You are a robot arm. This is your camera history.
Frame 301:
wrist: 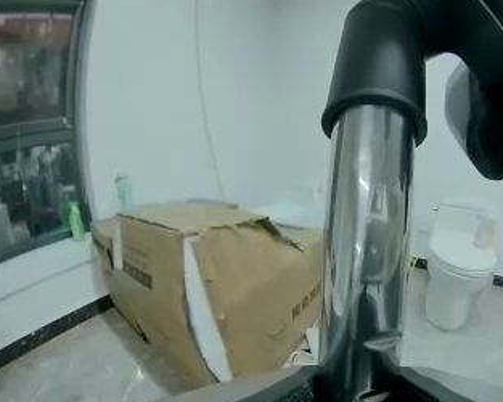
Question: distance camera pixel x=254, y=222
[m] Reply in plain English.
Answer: From the viewpoint of this photo, pixel x=254, y=222 is 0.826 m away.

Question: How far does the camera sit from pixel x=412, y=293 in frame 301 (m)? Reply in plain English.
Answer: The distance from the camera to pixel x=412, y=293 in frame 301 is 1.195 m.

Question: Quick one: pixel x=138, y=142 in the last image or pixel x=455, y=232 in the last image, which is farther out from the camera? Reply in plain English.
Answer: Between pixel x=455, y=232 in the last image and pixel x=138, y=142 in the last image, the one lying at greater depth is pixel x=138, y=142 in the last image.

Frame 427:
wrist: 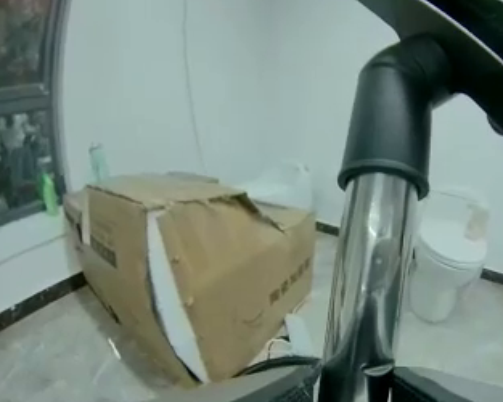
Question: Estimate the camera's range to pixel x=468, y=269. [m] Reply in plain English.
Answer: Pixel x=468, y=269 is at a depth of 0.677 m.

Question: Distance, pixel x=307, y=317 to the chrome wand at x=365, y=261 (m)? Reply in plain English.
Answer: The direct distance between pixel x=307, y=317 and the chrome wand at x=365, y=261 works out to 1.127 m.

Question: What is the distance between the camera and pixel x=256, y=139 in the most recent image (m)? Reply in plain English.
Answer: Pixel x=256, y=139 in the most recent image has a depth from the camera of 2.208 m.

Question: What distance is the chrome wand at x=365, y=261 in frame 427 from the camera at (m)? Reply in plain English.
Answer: The z-distance from the camera to the chrome wand at x=365, y=261 in frame 427 is 0.088 m.

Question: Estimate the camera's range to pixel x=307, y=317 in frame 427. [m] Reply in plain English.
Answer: In camera coordinates, pixel x=307, y=317 in frame 427 has a depth of 1.062 m.

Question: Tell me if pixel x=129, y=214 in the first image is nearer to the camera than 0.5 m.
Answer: Nope

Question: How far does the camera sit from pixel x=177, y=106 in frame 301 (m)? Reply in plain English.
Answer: Looking through the camera, pixel x=177, y=106 in frame 301 is about 1.733 m away.

